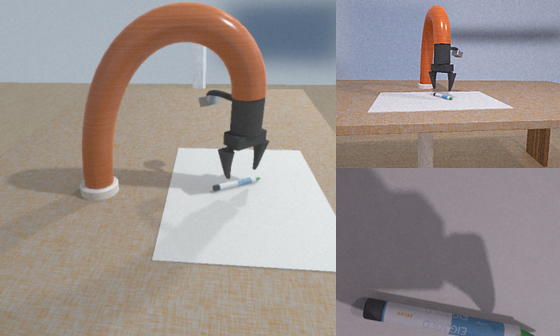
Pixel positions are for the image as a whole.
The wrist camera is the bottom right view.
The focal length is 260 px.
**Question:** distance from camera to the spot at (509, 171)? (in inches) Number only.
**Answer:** 6.6

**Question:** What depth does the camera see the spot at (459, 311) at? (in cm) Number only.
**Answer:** 19.0

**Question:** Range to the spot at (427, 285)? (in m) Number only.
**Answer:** 0.184

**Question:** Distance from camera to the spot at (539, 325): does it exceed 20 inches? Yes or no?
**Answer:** no

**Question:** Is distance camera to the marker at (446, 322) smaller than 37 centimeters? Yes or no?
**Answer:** yes

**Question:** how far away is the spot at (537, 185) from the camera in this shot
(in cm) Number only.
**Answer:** 16.9

